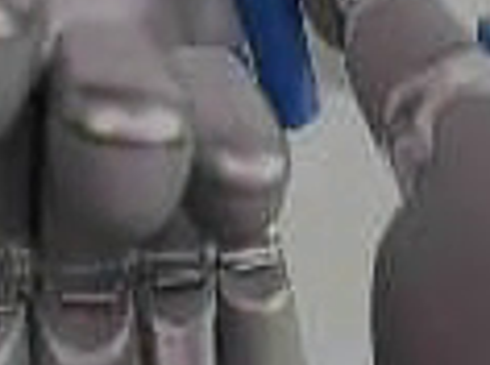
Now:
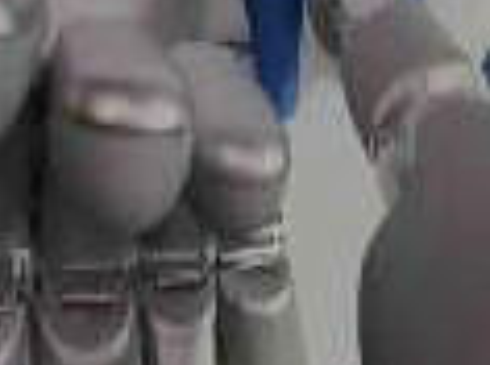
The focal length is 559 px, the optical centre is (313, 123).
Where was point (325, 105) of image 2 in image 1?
[330, 97]
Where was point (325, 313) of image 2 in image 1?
[346, 292]
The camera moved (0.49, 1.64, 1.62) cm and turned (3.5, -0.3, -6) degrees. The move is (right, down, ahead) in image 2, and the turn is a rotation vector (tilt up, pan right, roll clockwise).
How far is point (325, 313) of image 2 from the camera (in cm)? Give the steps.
Match in image 1: (346, 292)
Lens distortion: too large to triangulate
Depth by eye ~ 27.6 cm
